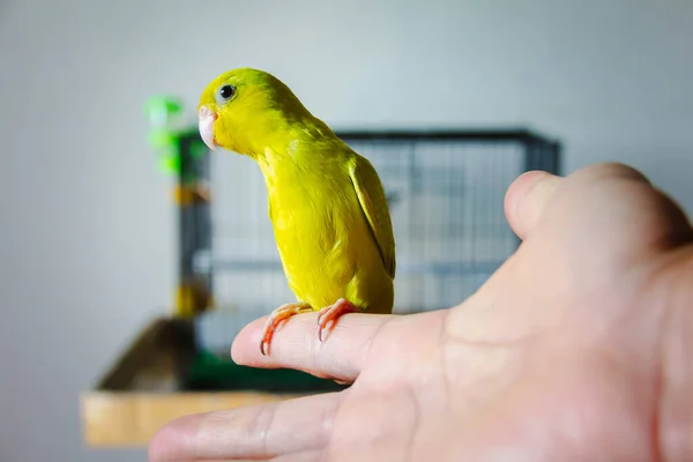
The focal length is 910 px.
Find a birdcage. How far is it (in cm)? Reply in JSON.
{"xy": [418, 207], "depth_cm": 100.7}
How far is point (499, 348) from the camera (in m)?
0.39
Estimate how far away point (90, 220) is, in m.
1.13
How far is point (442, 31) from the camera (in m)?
0.94
